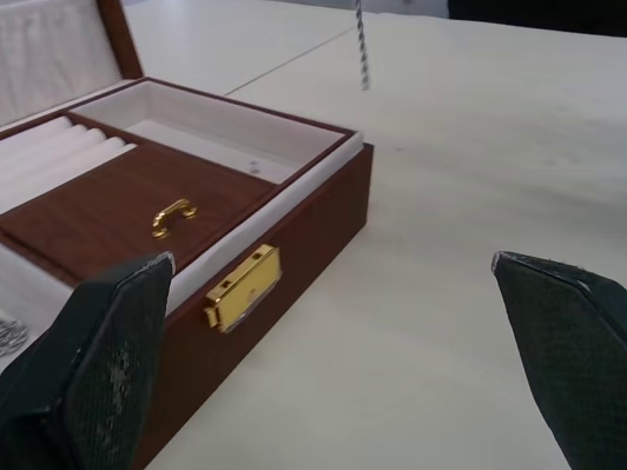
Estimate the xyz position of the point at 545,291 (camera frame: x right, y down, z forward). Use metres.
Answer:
(0.040, 0.010, 0.083)

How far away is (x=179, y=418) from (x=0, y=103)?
0.208 metres

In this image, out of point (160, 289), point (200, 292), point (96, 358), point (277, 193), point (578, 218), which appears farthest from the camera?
point (578, 218)

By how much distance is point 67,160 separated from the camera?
0.699ft

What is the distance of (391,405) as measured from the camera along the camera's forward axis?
0.175m

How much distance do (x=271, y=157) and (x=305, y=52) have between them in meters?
0.319

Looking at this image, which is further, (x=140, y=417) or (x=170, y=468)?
(x=170, y=468)

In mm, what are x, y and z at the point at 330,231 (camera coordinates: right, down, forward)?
(8, -2, 227)

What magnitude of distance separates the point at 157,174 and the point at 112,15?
0.528ft

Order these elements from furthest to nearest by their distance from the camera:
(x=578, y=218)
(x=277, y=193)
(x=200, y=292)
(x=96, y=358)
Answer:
(x=578, y=218) > (x=277, y=193) > (x=200, y=292) > (x=96, y=358)

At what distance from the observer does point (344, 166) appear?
0.224 metres

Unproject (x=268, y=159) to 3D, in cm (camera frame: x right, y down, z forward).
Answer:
(-2.6, -4.2, 26.1)

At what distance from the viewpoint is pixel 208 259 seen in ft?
0.510

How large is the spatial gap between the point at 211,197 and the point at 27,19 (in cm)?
18.0

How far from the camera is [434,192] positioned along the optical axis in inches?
11.50

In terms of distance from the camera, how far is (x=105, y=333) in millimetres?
65

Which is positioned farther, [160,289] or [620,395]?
[160,289]

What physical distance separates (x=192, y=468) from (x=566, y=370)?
0.126 metres

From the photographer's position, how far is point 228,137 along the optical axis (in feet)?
0.891

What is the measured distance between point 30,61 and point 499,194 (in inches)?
11.48

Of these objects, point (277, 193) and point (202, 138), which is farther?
point (202, 138)

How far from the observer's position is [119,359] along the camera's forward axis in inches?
2.76

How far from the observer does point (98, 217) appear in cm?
17.0
